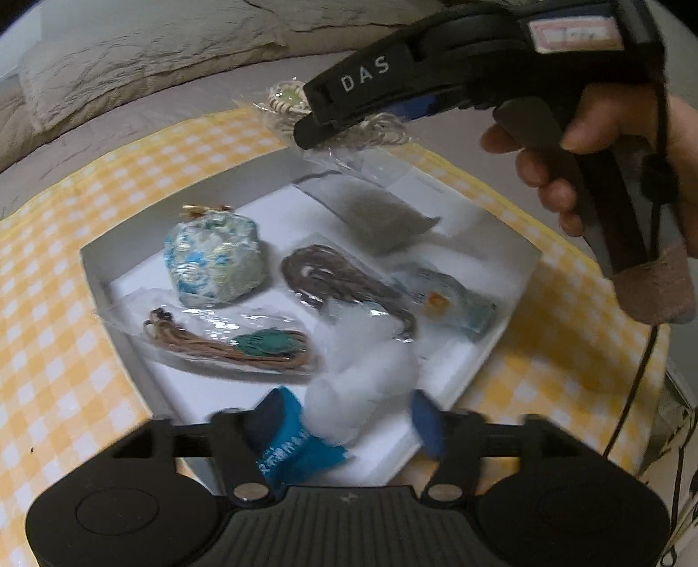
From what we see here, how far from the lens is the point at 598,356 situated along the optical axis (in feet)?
0.88

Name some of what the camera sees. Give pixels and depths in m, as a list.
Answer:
- white wad [363, 394]: 0.167 m
- white box [515, 267]: 0.294 m

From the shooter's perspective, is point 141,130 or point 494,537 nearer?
point 494,537

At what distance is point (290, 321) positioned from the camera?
23.5 cm

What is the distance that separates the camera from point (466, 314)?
0.25 metres

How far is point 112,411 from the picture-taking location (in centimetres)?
17.5

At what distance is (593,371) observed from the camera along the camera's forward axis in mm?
255

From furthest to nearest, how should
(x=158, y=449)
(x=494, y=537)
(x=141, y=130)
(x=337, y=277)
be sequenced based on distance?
(x=141, y=130)
(x=337, y=277)
(x=158, y=449)
(x=494, y=537)

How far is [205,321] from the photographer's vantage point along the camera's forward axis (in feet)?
0.71

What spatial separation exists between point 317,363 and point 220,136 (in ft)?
1.27

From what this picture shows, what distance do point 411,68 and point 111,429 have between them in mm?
257

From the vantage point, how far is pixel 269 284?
0.862 feet

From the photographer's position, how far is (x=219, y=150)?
1.320 ft

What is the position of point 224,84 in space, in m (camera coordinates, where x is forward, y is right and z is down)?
(0.607, -0.277, -0.460)

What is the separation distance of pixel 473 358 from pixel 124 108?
784 millimetres

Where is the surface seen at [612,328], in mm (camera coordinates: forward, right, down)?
(295, 313, 43)

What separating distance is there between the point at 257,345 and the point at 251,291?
0.07 meters

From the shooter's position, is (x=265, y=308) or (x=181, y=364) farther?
(x=265, y=308)
